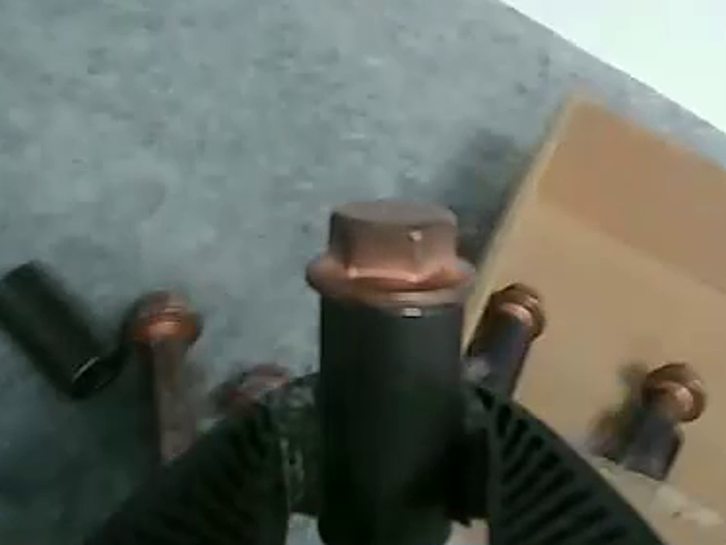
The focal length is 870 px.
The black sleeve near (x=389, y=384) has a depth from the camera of 10.7 cm.
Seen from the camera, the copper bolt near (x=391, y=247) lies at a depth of 10.7 cm.
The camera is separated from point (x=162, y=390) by 23.2 cm.
